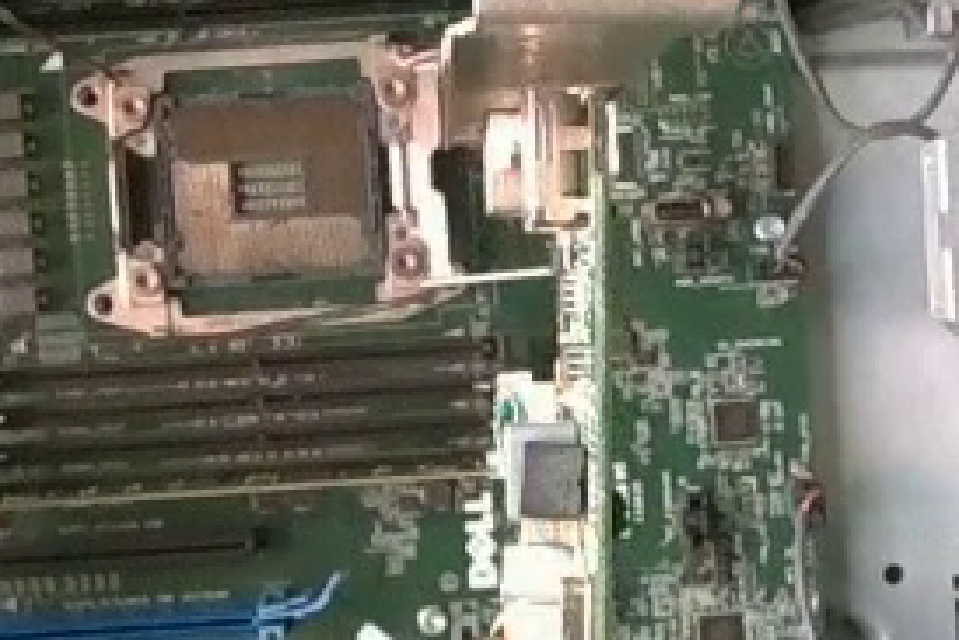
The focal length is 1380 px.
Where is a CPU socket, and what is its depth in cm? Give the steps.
Location: (271, 197)
Opposite edges: (109, 198), (427, 176)
Size in the image = √((427 − 109)² + (198 − 176)²) = 319 px
Real size ≈ 8.5 cm
Distance = focal length × real size / size in the image = 1380 × 8.5 / 319 = 36.8 cm
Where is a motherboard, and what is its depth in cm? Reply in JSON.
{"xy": [194, 382], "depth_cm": 37.3}
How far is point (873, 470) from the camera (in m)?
0.40
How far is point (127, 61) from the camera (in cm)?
37.1
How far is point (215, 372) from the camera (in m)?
0.37
